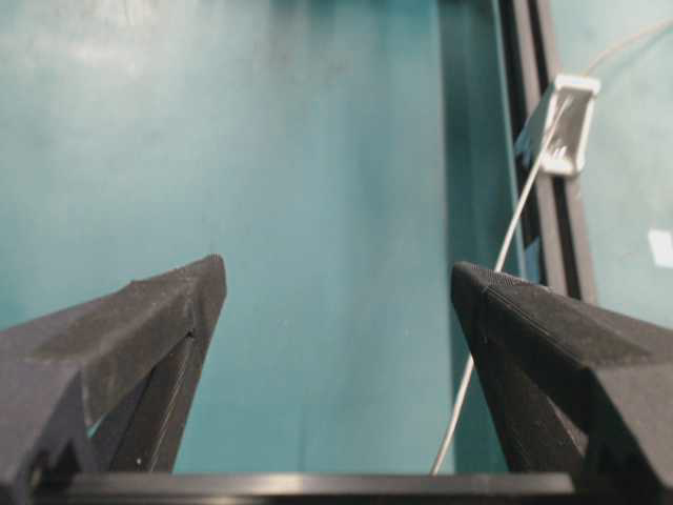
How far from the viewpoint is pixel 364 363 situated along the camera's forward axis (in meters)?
0.259

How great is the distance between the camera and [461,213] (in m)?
0.302

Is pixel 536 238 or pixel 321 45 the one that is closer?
pixel 536 238

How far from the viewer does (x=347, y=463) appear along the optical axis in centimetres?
23.9

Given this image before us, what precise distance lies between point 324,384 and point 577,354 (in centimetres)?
16.4

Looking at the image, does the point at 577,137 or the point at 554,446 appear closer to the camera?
the point at 554,446

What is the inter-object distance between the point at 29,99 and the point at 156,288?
198 mm

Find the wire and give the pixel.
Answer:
[503,254]

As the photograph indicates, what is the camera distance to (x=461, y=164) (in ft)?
1.040

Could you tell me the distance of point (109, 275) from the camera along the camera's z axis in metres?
0.261

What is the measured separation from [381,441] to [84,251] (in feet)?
0.448

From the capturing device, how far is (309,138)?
0.311m

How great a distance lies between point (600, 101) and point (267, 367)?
0.762 feet

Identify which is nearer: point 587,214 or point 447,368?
point 447,368

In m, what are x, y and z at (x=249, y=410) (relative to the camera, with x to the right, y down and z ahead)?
(-0.027, 0.059, 0.243)

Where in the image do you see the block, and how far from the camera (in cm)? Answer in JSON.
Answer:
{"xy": [563, 126], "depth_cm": 28.1}

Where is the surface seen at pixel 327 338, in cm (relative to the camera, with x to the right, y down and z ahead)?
(0.1, 3.5, 26.2)

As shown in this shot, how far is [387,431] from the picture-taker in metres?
0.247

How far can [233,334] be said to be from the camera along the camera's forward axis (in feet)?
0.844
